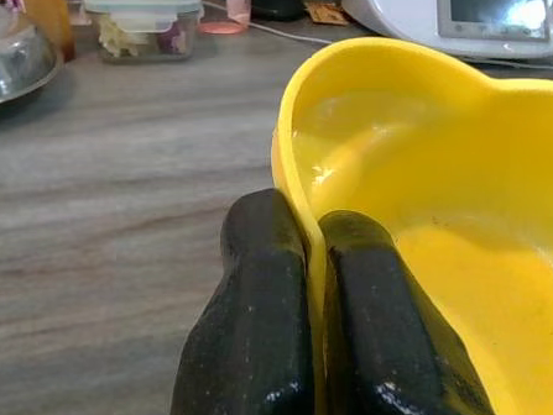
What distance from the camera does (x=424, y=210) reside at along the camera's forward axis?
15.1cm

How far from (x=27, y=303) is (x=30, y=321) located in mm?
13

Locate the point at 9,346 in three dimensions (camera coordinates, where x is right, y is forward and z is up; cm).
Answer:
(-11.0, 20.5, -5.7)

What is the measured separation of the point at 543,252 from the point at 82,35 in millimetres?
504

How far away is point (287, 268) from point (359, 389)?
1.9cm

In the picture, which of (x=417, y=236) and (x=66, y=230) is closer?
(x=417, y=236)

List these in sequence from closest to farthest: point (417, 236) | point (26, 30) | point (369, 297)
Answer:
point (369, 297)
point (417, 236)
point (26, 30)

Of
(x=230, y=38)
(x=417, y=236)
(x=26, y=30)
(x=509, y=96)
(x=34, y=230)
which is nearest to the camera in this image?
(x=509, y=96)

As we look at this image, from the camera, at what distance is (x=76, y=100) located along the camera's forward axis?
0.41 m

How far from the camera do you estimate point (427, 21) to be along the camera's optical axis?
0.52 metres

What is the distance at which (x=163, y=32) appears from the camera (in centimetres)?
47.8

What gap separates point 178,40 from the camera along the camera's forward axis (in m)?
0.49

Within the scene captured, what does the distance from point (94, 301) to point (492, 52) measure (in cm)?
47.5

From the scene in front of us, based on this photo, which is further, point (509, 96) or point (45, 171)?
point (45, 171)

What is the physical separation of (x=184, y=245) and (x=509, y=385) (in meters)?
0.17

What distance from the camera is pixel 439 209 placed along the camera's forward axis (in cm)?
15.2

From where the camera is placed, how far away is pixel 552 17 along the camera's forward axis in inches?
20.82

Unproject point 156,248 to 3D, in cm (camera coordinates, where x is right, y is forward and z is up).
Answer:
(-6.3, 26.1, -2.2)

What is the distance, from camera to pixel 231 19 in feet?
1.97

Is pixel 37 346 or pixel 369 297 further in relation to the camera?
pixel 37 346

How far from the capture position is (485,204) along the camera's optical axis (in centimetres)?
15.1

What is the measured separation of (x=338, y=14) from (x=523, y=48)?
255 mm

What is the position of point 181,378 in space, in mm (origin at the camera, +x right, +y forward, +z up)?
(-12, 63, -21)
